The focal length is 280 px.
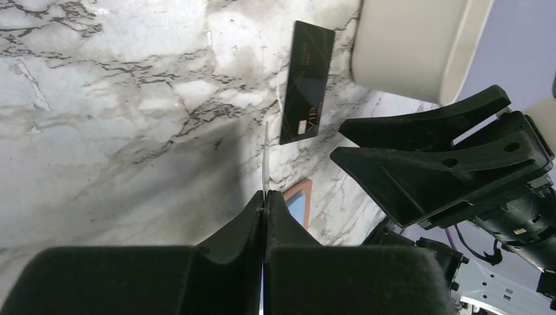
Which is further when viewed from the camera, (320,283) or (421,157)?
(421,157)

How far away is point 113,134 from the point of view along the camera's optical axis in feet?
0.39

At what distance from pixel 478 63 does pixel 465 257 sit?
409 mm

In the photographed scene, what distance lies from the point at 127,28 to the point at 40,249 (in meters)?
0.09

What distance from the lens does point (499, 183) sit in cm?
17.3

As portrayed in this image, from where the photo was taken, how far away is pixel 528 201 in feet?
0.65

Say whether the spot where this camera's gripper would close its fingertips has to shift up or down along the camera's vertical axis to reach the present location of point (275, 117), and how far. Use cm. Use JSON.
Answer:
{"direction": "up", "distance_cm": 4.9}

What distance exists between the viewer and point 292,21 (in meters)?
0.18

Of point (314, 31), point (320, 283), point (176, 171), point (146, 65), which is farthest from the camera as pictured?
point (314, 31)

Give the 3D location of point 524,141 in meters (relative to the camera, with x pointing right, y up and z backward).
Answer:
(0.142, 0.012, -0.164)

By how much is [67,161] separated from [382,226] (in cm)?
54.1

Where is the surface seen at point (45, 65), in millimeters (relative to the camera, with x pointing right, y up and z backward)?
(-79, 32, -95)

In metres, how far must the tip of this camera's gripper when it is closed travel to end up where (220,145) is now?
0.04

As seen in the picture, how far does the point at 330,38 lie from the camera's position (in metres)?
0.22

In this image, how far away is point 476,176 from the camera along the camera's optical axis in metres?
0.18

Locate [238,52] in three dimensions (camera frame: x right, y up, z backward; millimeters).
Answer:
(-23, 59, -154)

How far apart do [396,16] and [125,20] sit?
189 mm

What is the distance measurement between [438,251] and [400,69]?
0.39 metres

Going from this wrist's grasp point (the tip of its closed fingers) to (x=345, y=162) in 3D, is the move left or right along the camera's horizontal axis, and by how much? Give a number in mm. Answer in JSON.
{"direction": "right", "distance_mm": 57}

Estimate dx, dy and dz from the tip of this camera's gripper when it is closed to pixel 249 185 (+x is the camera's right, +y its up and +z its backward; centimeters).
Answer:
(-1.5, 0.1, -5.1)

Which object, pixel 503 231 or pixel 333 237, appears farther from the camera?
pixel 333 237

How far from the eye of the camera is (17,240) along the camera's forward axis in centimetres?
10.5

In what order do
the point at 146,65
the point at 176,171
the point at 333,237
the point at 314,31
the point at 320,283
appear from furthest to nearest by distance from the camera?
the point at 333,237
the point at 314,31
the point at 176,171
the point at 146,65
the point at 320,283

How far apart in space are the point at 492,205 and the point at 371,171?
0.270 feet

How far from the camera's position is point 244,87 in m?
0.17

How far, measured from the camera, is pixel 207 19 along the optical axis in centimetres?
13.4
